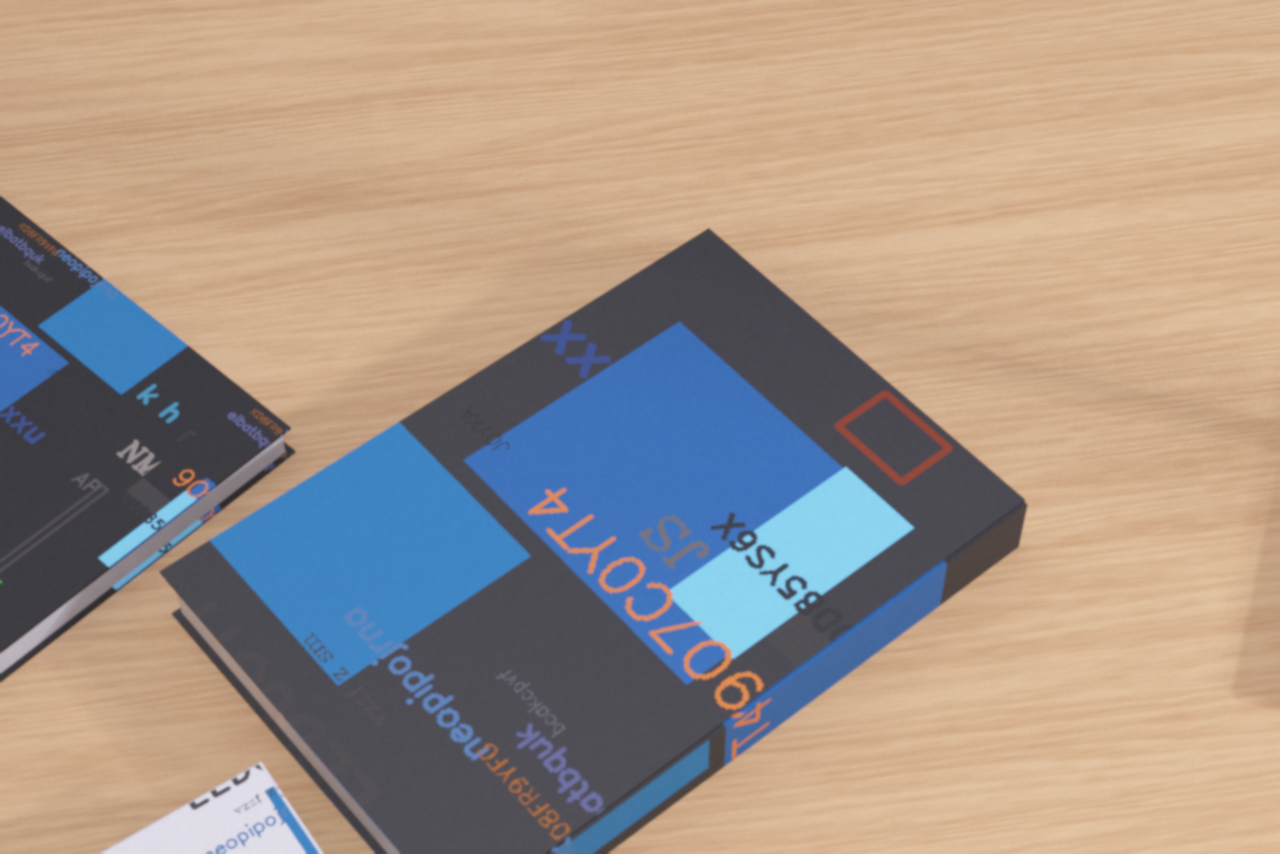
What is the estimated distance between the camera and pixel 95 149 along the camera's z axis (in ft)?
2.186

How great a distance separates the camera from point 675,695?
0.531m

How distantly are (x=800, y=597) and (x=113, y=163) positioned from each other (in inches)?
9.73

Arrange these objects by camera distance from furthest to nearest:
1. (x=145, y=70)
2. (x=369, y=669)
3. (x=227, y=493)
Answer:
(x=145, y=70), (x=227, y=493), (x=369, y=669)

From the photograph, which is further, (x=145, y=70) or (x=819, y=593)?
(x=145, y=70)

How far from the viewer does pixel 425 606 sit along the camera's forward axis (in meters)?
0.547

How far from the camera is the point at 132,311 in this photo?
2.015ft

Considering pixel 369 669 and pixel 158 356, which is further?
pixel 158 356

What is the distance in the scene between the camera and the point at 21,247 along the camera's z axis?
62.9 centimetres

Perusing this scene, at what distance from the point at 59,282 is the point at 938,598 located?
24.6 centimetres

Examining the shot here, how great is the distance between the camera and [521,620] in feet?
1.786

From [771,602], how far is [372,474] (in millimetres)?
103

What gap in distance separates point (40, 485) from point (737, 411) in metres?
0.173

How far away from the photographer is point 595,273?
0.636 metres

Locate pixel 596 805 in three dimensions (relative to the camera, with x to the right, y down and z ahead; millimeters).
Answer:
(-10, 83, 514)

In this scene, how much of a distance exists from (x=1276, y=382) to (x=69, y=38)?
36.1 centimetres

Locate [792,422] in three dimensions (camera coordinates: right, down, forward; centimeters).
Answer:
(3.8, -0.1, 58.0)

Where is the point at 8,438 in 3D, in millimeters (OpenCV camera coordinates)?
(-159, 3, 588)

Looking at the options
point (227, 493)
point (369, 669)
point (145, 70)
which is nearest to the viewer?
point (369, 669)

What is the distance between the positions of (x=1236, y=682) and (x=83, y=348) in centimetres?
30.1

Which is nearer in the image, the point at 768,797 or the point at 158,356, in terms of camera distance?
the point at 768,797

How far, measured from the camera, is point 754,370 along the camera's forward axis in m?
0.590

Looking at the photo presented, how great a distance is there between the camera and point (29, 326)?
0.611 meters
